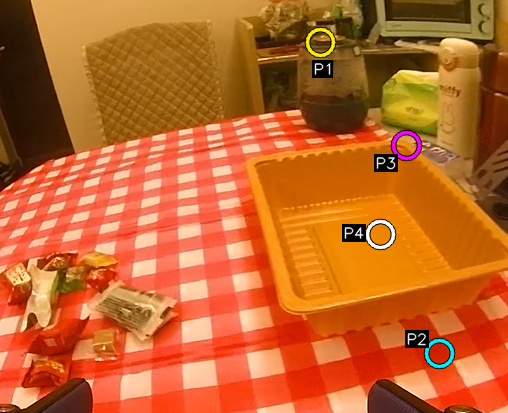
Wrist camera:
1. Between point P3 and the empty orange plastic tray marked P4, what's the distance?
132 millimeters
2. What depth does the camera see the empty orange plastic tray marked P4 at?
472 millimeters
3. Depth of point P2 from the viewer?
316 millimeters
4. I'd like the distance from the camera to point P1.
700 millimeters
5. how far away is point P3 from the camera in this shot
522 millimeters
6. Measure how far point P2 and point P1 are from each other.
557 millimeters
